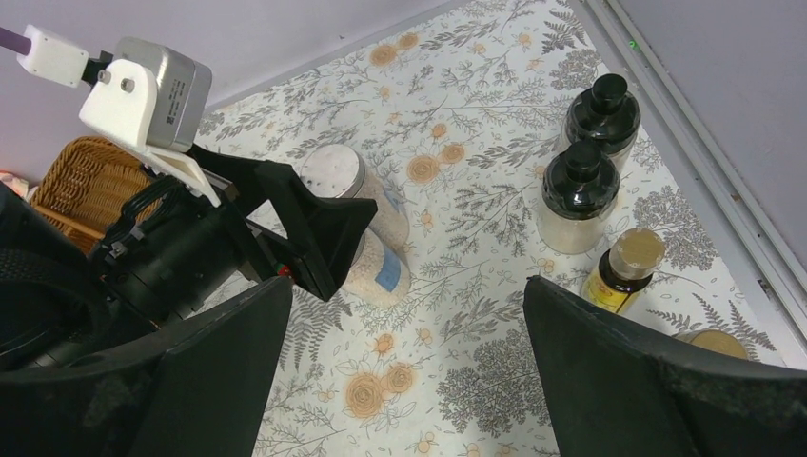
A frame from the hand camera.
[request] What is the lateral distance, with direction, from the gripper tips to the black-capped bottle at [603, 116]?
(1) right by 16 centimetres
(2) left by 16 centimetres
[reply] 1
[request] How far back from the lens is the black-capped bottle at [603, 116]?
(1) 34 centimetres
(2) 85 centimetres
(3) 54 centimetres
[reply] 1
